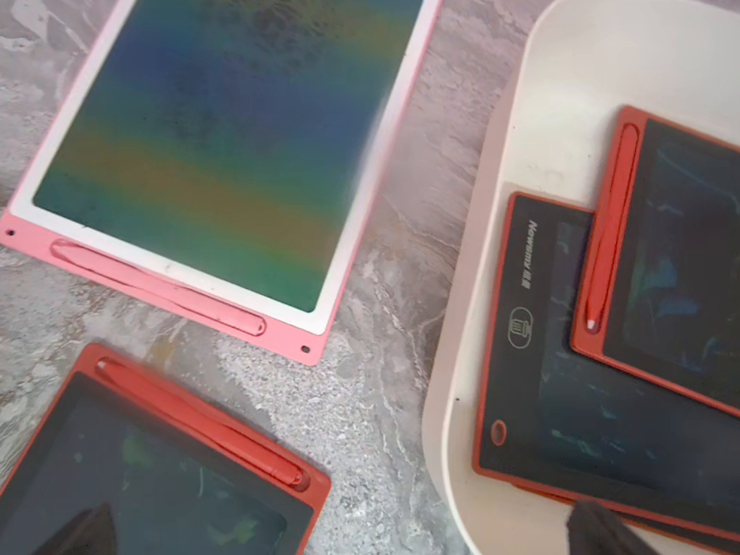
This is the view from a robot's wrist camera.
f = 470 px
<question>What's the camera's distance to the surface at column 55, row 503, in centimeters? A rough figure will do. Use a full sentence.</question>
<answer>Measured from the camera, the surface at column 55, row 503 is 22 cm away.</answer>
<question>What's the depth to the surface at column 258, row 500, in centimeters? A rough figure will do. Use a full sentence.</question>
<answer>The distance between the lens and the surface at column 258, row 500 is 24 cm.</answer>
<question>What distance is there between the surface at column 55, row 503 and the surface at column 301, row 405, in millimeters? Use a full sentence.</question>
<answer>A string stretched from the surface at column 55, row 503 to the surface at column 301, row 405 would measure 125 mm.</answer>
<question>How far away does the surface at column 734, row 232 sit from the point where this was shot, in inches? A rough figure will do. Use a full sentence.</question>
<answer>The surface at column 734, row 232 sits 11 in from the camera.</answer>
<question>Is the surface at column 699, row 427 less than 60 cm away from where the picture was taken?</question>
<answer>Yep.</answer>
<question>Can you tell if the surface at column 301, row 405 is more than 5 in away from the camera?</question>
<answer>Yep.</answer>
